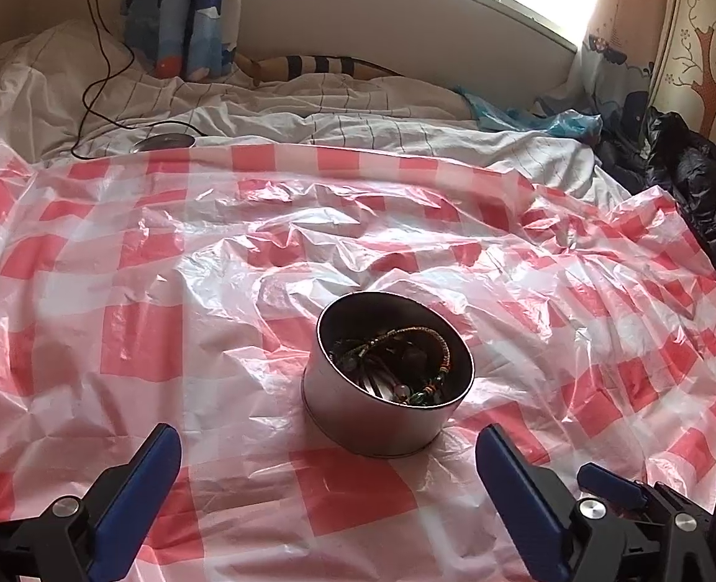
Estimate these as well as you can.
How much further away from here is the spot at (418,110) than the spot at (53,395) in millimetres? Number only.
690
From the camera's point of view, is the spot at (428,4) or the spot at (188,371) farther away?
spot at (428,4)
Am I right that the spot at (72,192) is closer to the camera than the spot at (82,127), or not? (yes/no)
Yes.
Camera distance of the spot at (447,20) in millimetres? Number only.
916
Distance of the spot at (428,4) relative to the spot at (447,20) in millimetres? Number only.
78
